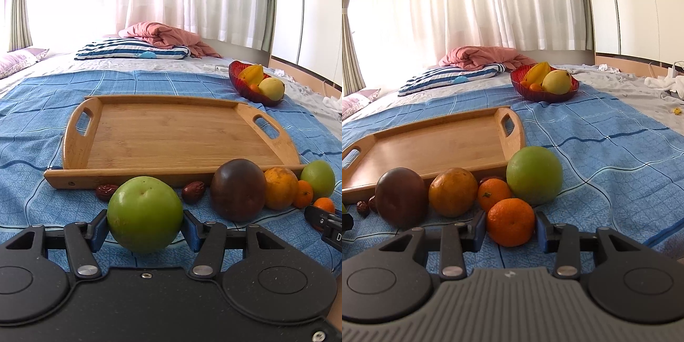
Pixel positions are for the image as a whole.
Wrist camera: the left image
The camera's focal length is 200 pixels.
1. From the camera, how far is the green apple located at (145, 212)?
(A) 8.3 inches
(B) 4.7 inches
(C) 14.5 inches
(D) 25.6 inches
(B) 4.7 inches
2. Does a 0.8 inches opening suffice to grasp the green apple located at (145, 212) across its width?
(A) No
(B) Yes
(A) No
